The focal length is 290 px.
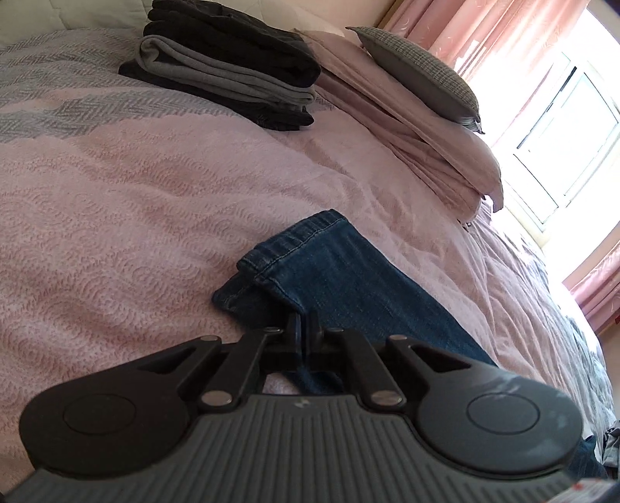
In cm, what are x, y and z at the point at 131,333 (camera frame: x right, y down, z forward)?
(-8.5, 4.2, 12.1)

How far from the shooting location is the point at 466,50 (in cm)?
121.4

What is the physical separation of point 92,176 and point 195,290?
114 millimetres

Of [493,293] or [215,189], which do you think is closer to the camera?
[215,189]

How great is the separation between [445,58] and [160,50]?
1697 mm

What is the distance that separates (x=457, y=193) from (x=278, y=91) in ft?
1.502

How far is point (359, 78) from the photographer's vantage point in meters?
0.632

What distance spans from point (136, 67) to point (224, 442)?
44.5 centimetres

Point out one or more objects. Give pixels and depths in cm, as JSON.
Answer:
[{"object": "grey cushion", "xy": [419, 81], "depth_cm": 61.4}]

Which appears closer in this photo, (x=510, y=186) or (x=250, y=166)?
(x=250, y=166)

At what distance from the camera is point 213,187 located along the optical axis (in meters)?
0.226

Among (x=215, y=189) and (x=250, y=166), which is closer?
(x=215, y=189)

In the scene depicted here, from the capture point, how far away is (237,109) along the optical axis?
1.262 feet

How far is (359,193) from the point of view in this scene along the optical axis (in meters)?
0.388

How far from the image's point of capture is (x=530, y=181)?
1.968 m

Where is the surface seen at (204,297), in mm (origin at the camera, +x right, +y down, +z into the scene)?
(-58, 29, 160)

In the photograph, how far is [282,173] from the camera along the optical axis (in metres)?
0.297

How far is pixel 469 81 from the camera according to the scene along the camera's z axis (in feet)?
4.294
